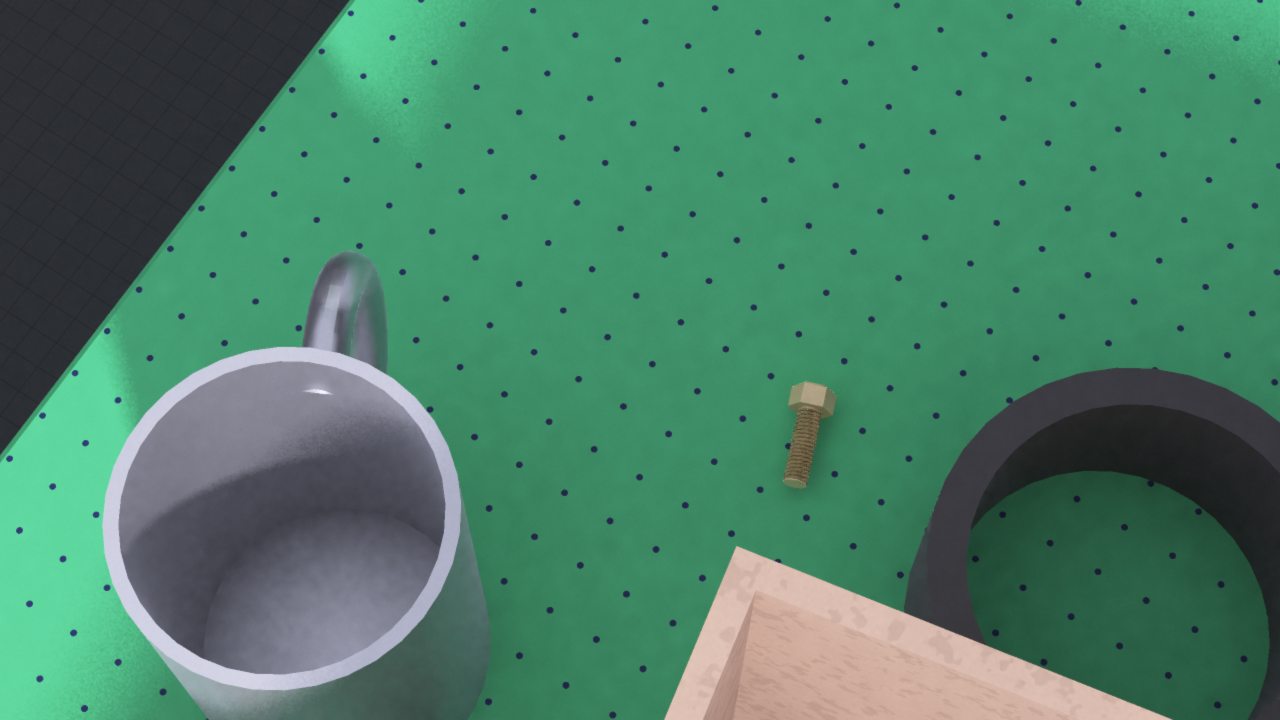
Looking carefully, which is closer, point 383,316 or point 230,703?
point 230,703

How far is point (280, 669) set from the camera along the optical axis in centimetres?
56.8

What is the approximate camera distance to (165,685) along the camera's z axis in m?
0.57

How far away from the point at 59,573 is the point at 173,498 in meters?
0.08

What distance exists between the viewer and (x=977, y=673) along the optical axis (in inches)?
13.72

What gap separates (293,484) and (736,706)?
0.17 metres

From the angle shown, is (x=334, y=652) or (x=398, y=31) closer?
(x=334, y=652)

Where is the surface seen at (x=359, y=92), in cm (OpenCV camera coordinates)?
(-7.0, -6.7, 62.3)

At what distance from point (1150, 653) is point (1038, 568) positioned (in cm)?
3.2

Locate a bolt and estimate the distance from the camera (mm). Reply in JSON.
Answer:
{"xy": [806, 428], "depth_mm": 586}

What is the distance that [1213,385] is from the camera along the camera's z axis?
0.55 meters

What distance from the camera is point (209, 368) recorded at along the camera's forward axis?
0.49 m

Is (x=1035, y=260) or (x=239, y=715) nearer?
(x=239, y=715)

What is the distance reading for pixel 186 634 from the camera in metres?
0.55

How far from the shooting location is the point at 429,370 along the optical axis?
1.962 ft

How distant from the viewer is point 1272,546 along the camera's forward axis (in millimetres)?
563

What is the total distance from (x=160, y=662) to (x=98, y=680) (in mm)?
15

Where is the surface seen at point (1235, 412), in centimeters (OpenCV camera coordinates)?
(13.0, 1.1, 54.4)
